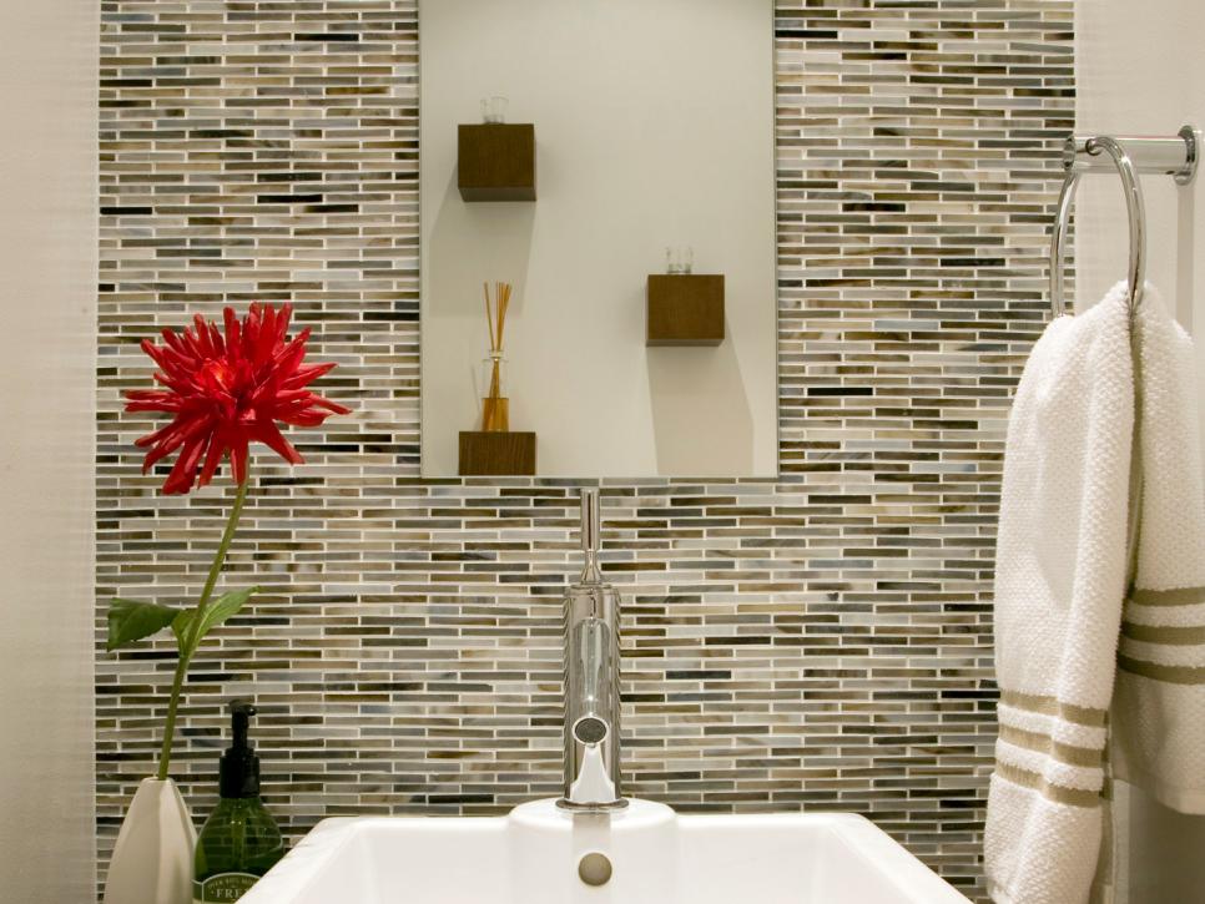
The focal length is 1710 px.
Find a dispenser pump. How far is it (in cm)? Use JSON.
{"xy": [240, 756], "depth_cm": 124.6}
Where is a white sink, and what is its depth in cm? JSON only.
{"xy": [626, 846], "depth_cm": 123.3}
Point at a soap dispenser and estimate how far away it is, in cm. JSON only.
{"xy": [237, 822], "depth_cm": 124.8}
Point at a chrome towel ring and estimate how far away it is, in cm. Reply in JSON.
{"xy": [1135, 208], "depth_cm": 113.6}
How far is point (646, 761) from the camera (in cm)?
136.3
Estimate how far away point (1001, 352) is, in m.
1.385
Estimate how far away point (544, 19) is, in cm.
139.2
